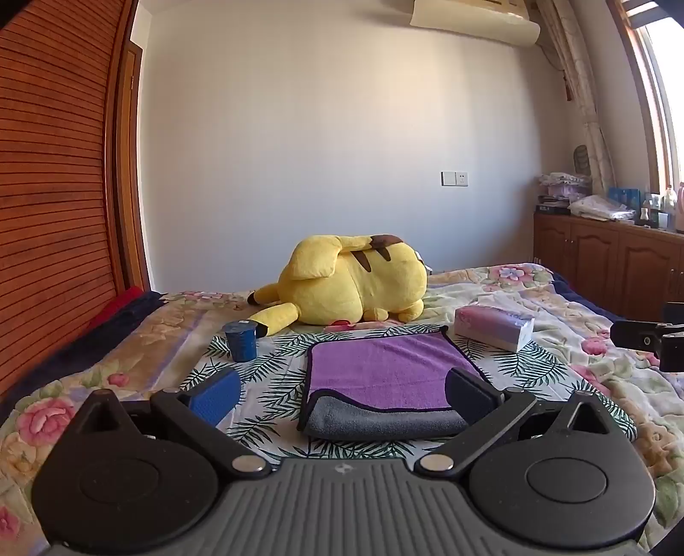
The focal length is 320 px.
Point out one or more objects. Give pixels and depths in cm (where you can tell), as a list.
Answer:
- tissue pack (494,327): 56.9 cm
- yellow plush toy (355,282): 78.7 cm
- slatted wardrobe (51,193)
- leaf-print cloth (265,377): 51.8 cm
- blue cup (242,340): 56.1 cm
- purple towel (385,368): 52.3 cm

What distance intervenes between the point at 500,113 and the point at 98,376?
2248 mm

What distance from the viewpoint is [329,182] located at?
1.693 m

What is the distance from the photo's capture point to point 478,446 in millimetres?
65

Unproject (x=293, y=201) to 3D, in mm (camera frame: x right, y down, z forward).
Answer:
(-291, -531, 1712)

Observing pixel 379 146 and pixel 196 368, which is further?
pixel 379 146

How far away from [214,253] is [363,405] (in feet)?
5.361

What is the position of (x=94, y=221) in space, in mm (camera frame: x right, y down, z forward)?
(-706, -210, 667)

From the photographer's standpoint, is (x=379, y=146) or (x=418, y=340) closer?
(x=418, y=340)

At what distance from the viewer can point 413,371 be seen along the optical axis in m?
0.506

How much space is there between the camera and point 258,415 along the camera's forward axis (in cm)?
41.4

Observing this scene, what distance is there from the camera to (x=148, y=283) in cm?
170.7

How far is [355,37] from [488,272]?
1.561 metres

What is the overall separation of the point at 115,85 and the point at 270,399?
1.035 m

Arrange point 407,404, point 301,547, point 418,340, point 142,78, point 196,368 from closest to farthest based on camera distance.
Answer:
1. point 301,547
2. point 407,404
3. point 196,368
4. point 418,340
5. point 142,78

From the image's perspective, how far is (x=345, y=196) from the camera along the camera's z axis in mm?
1721

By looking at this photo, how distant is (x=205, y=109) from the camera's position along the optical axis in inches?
59.40

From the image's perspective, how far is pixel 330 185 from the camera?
169.7cm
